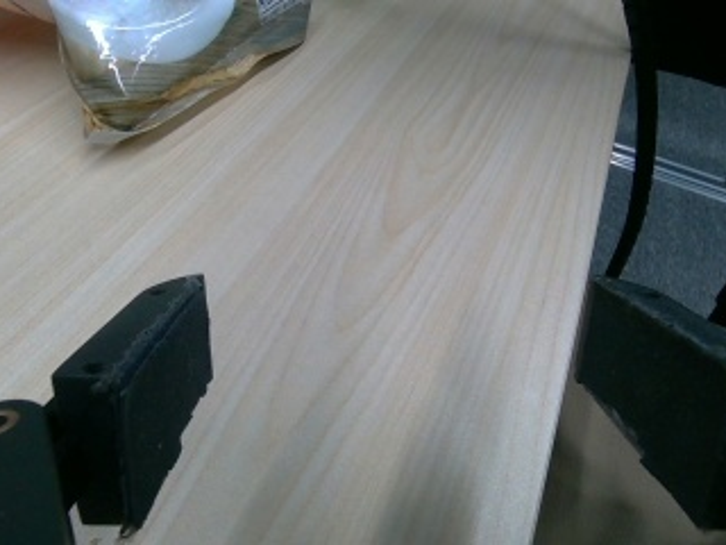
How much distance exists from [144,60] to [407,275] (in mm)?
131

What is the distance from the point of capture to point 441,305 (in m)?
0.161

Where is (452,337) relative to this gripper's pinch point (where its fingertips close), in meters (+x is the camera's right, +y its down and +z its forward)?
(0.021, 0.013, 0.040)

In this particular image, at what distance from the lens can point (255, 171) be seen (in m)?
0.190

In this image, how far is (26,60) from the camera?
22.2cm

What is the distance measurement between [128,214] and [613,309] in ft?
0.510

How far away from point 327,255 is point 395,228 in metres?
0.028

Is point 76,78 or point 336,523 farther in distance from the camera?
point 76,78

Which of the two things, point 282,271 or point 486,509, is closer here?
point 486,509

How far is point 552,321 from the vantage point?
0.160 metres

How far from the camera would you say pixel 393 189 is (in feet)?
0.626

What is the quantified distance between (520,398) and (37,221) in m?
0.170

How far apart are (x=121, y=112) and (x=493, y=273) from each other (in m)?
0.151

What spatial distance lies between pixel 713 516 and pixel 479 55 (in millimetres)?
236

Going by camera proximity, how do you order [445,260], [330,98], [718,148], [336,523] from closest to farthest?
[336,523]
[445,260]
[330,98]
[718,148]

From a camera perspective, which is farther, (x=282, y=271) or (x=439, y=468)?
(x=282, y=271)

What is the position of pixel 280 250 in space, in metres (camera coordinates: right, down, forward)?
(-0.028, -0.007, 0.168)

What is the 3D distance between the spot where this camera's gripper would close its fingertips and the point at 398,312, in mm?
45

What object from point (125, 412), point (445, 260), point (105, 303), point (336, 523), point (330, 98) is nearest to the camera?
point (125, 412)

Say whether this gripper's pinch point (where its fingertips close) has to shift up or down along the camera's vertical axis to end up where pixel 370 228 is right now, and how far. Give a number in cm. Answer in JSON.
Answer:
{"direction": "up", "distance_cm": 2.3}

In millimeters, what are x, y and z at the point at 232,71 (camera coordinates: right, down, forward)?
(-58, -90, 218)

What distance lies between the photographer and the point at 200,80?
0.209 m

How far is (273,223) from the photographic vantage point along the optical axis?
176 millimetres

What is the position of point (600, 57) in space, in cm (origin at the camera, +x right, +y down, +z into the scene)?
(12.5, -11.3, 26.2)

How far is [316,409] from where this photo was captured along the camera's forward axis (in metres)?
0.137

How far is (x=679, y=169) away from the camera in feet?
3.422

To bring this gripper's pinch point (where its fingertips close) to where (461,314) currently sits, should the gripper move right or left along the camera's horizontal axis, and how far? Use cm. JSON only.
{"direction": "right", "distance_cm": 2.5}
